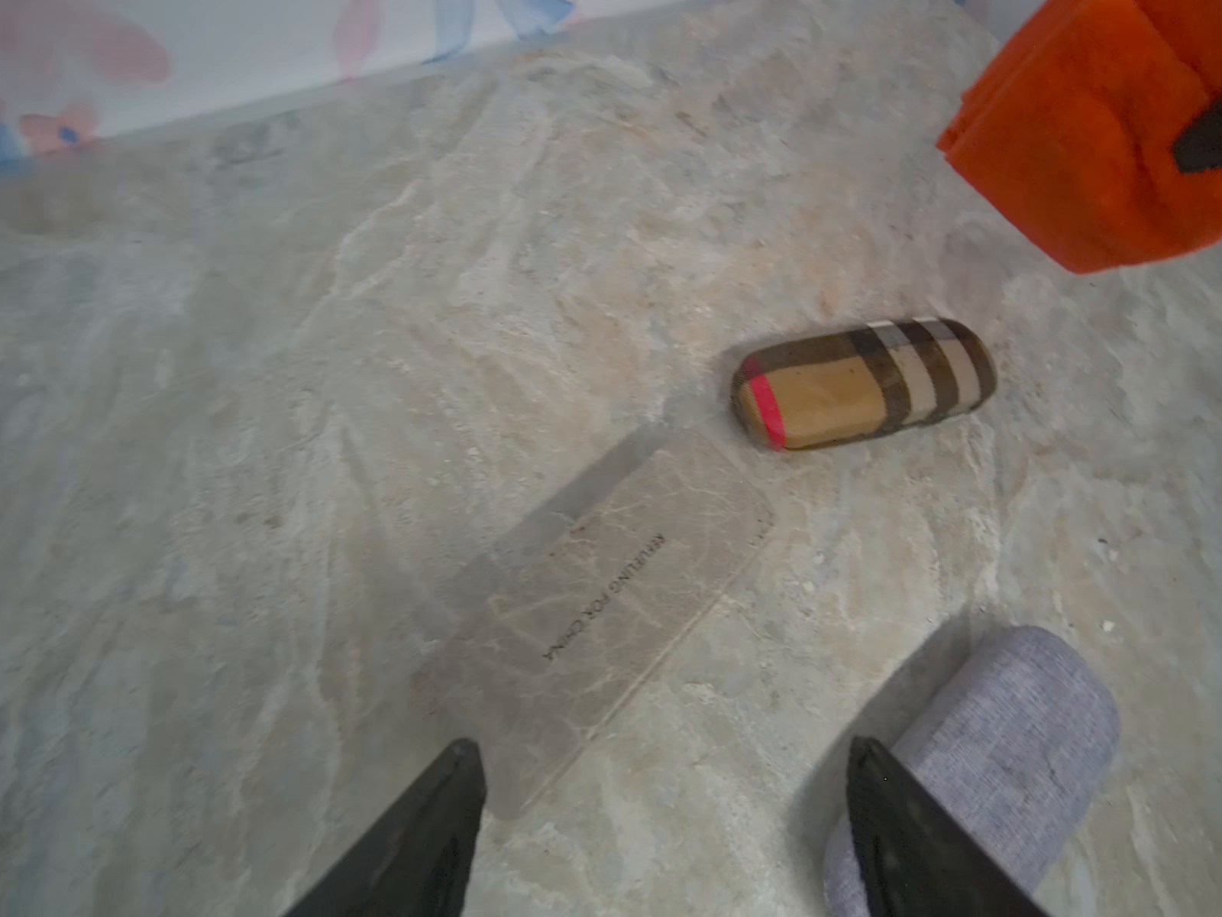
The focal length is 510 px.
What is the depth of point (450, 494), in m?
0.253
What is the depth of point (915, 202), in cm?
39.4
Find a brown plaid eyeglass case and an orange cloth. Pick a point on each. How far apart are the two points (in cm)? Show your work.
Brown plaid eyeglass case: at (844, 387), depth ~ 26.9 cm
Orange cloth: at (1084, 100), depth ~ 22.8 cm
Offset across the image ~ 14.7 cm
Depth offset = 26.9 - 22.8 = 4.1 cm
Straight-line distance = sqrt(offset across the image**2 + depth offset**2) = sqrt(14.7**2 + 4.1**2) = 15.3 cm
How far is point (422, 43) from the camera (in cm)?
38.4
